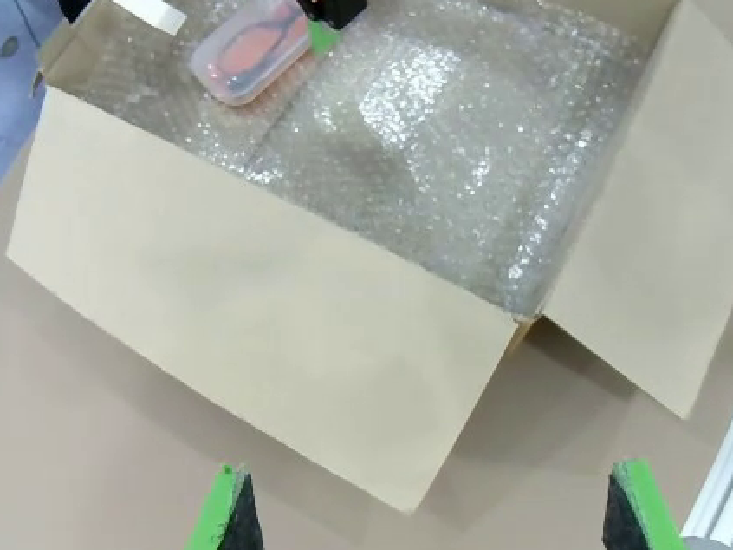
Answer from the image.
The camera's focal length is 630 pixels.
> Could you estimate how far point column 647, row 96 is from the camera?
The camera sees point column 647, row 96 at a depth of 12.8 inches.
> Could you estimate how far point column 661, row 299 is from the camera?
The camera sees point column 661, row 299 at a depth of 12.5 inches.
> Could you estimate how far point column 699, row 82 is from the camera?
The camera sees point column 699, row 82 at a depth of 13.4 inches.
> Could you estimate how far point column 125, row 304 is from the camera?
The camera sees point column 125, row 304 at a depth of 14.9 inches.
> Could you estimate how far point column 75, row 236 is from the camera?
The camera sees point column 75, row 236 at a depth of 15.2 inches.
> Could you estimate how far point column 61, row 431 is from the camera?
The camera sees point column 61, row 431 at a depth of 16.4 inches.
